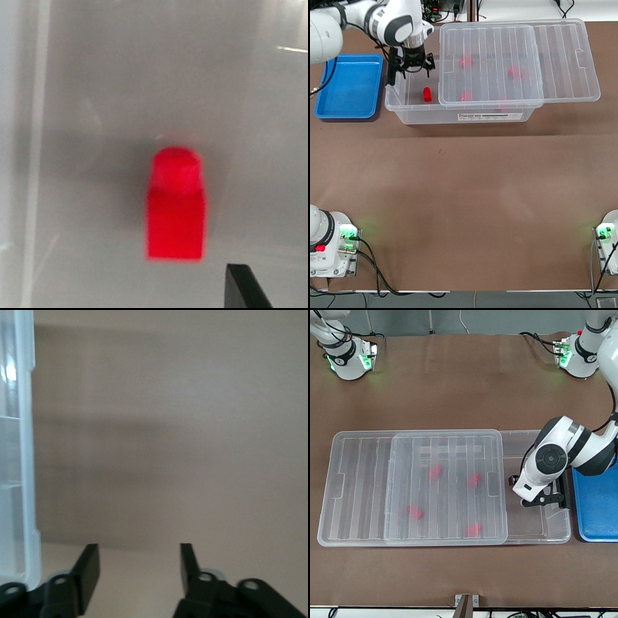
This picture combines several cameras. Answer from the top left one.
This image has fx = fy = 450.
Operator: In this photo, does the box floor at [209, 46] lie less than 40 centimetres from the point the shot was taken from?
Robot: Yep
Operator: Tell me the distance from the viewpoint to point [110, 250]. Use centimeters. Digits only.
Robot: 28.5
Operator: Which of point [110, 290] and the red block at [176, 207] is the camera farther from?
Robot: point [110, 290]
